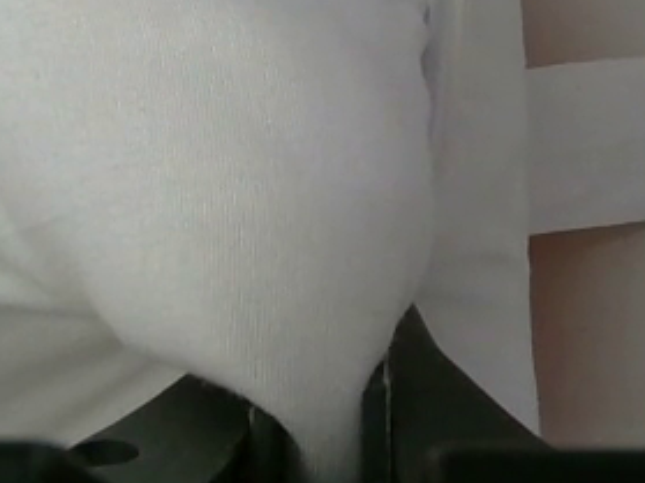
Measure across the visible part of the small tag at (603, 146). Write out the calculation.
Physical size ≈ 4.7 cm
Edges: (595, 60), (612, 225)
Apparent size = √((612 − 595)² + (225 − 60)²) = 166 px
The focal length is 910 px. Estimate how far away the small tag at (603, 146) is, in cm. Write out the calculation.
Distance from the camera = focal length × physical size ÷ apparent size = 910 × 4.7 ÷ 166 = 25.8 cm
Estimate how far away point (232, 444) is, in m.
0.077
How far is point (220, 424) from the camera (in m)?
0.083
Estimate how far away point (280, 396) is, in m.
0.089
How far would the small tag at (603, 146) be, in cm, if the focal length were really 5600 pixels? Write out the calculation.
Distance from the camera = focal length × physical size ÷ apparent size = 5600 × 4.7 ÷ 166 = 158.6 cm
